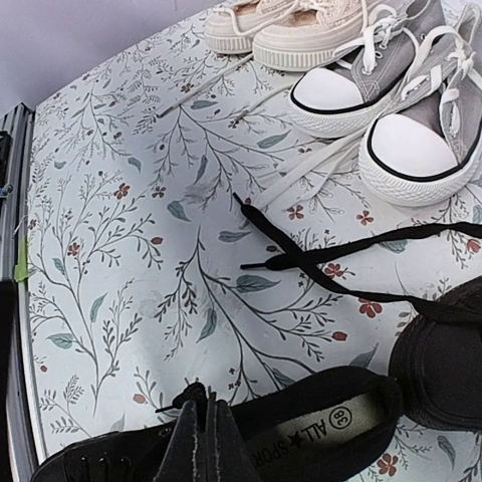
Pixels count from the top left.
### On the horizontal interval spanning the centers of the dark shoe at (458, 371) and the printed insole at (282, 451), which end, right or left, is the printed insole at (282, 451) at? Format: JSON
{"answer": "left"}

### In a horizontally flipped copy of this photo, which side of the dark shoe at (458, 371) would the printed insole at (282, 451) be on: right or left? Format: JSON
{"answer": "right"}

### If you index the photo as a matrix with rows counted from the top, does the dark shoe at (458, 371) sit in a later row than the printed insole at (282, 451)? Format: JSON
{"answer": "no"}

